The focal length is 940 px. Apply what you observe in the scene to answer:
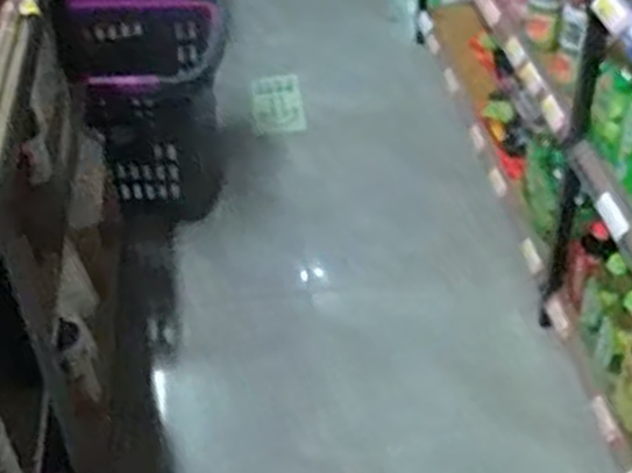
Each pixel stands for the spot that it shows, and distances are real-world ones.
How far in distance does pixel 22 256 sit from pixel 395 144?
147.1 centimetres

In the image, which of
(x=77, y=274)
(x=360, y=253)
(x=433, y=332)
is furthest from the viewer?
(x=360, y=253)

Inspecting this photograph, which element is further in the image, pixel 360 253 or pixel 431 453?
pixel 360 253

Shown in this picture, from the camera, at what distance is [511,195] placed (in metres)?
2.252

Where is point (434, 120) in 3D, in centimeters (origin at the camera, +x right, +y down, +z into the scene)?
(32.5, -32.2, 260.5)

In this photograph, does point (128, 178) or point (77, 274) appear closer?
point (77, 274)

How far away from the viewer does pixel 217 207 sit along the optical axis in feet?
7.676

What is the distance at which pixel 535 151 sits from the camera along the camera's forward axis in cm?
211.7

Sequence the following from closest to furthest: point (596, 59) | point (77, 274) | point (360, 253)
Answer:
1. point (596, 59)
2. point (77, 274)
3. point (360, 253)

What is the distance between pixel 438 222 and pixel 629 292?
70.4 cm

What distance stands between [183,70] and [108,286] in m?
0.538

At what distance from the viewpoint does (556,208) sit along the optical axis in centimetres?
196.8

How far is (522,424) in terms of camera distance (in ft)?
6.325

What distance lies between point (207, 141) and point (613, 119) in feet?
3.185

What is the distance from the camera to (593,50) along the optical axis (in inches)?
65.86

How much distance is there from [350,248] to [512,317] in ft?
1.483

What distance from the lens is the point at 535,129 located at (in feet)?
7.276

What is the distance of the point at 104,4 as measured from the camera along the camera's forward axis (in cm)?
212.2

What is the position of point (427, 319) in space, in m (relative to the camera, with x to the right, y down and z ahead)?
(0.247, 0.183, 2.143)

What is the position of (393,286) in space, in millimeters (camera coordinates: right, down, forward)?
(180, 116, 2231)

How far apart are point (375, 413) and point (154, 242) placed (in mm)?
676

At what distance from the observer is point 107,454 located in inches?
67.78
